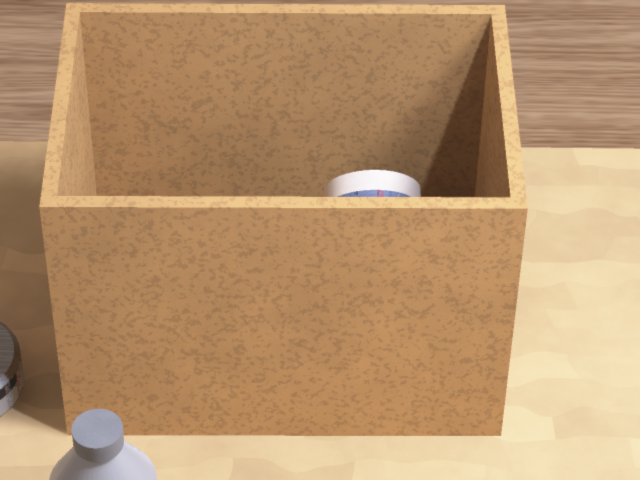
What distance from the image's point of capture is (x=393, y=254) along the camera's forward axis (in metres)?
1.26

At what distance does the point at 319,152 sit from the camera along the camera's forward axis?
1.46m

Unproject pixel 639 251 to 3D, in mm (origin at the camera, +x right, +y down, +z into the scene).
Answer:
(242, 9, 1520)

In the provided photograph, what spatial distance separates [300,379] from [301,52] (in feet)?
0.75

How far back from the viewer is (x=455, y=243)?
1257 millimetres

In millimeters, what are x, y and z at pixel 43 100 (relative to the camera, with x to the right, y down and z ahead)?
(-359, -181, 2605)

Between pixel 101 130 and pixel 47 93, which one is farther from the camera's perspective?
pixel 47 93

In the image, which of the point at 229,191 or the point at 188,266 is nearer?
the point at 188,266

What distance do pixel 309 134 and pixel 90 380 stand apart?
0.25 m

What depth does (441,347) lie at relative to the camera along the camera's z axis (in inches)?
52.21

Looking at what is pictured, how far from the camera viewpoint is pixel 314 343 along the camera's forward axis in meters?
1.32

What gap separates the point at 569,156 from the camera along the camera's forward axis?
1.59 m

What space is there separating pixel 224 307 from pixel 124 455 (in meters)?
0.15

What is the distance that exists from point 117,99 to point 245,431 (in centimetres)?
25.2

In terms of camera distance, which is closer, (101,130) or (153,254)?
(153,254)

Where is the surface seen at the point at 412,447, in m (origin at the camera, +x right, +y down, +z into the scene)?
(0.064, 0.143, 1.384)

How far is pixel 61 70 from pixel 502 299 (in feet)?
1.07

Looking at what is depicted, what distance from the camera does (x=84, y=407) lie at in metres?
1.37

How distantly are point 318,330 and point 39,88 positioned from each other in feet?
4.54

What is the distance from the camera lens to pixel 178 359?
133.3 centimetres

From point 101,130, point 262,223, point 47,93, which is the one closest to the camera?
point 262,223

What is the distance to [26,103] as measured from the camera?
260.1 centimetres

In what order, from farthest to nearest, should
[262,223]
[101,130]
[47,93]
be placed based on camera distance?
1. [47,93]
2. [101,130]
3. [262,223]
